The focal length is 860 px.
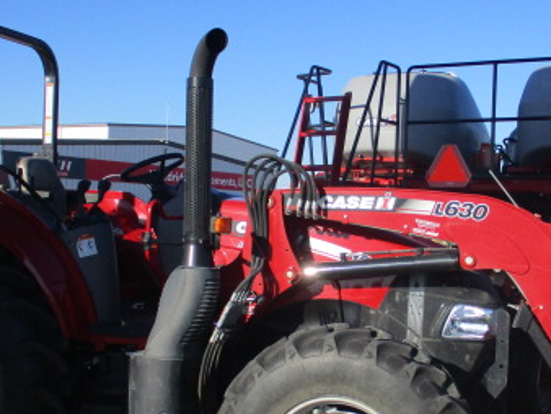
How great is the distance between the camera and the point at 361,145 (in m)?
8.49

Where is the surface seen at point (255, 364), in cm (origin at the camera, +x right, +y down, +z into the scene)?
(-8, 64, 348)

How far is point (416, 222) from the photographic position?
151 inches

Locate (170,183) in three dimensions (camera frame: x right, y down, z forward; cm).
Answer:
(-64, -14, 535)

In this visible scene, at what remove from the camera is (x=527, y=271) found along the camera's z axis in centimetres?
350

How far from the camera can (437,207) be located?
12.5 ft

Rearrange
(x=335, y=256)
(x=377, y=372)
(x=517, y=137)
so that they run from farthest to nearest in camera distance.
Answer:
(x=517, y=137)
(x=335, y=256)
(x=377, y=372)

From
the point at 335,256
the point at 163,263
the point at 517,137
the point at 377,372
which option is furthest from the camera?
the point at 517,137

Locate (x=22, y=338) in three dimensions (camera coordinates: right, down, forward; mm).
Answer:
(-1125, 585, 3865)

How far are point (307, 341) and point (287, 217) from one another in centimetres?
73

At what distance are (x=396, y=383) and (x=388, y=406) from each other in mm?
95

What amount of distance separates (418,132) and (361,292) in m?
4.67

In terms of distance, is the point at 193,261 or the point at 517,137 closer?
the point at 193,261

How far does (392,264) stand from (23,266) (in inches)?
71.4

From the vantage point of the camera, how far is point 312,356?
3359 mm

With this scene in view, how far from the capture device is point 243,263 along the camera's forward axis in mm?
4007

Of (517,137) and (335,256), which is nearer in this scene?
(335,256)

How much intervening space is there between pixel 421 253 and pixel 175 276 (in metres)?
1.06

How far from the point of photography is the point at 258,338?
13.5 feet

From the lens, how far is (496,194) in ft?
25.6

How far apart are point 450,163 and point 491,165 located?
6.79ft

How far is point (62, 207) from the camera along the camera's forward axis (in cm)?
447
